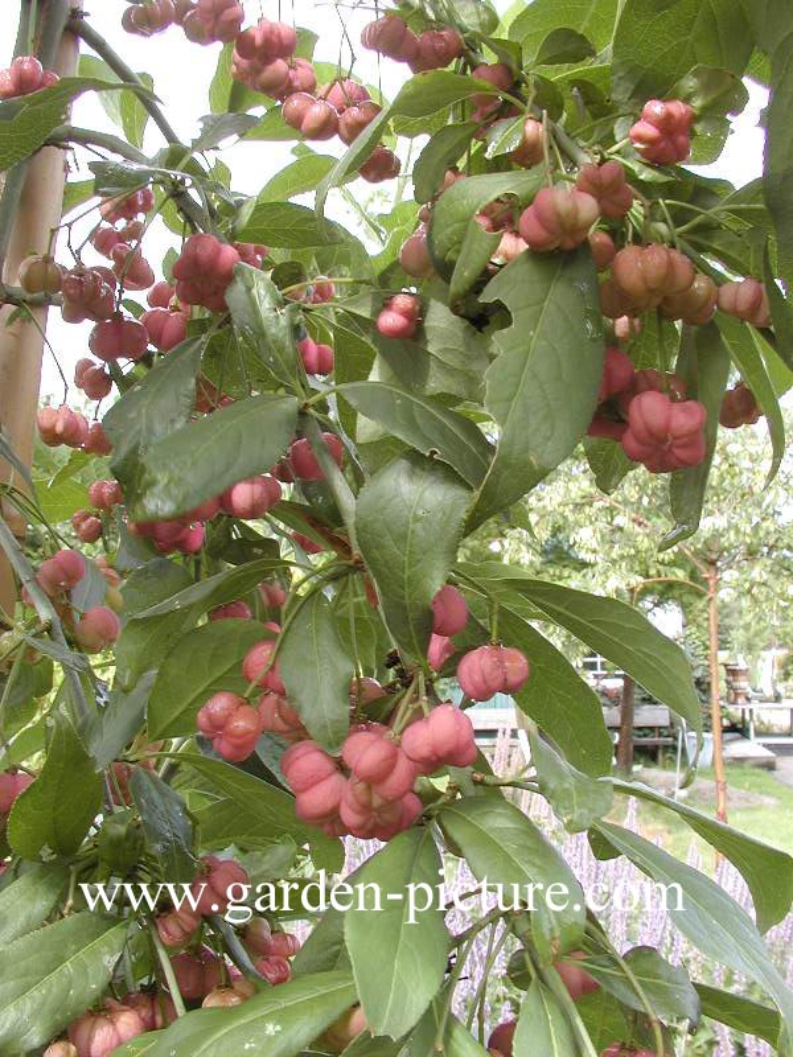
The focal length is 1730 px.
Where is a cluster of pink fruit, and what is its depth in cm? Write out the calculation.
Position in the image: (649, 415)
Opposite edges: (603, 370), (698, 464)
Size in the image = √((698 - 603)² + (464 - 370)²) = 134 px
Real size ≈ 3.0 cm
Depth = focal length × real size / size in the image = 1730 × 3.0 / 134 = 38.7 cm
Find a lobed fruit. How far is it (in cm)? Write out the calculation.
Position in the image: (558, 219)
Opposite edges: (521, 235), (596, 202)
Size in the image = √((596 - 521)² + (235 - 202)²) = 82 px
Real size ≈ 1.7 cm
Depth = focal length × real size / size in the image = 1730 × 1.7 / 82 = 35.9 cm
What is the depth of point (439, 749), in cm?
35.6
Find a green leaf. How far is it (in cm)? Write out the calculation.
Position in the image: (539, 371)
Opposite edges: (508, 506), (563, 255)
Size in the image = √((563 - 508)² + (506 - 255)²) = 257 px
Real size ≈ 5.4 cm
Depth = focal length × real size / size in the image = 1730 × 5.4 / 257 = 36.4 cm
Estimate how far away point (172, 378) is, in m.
0.45
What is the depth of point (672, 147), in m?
0.37
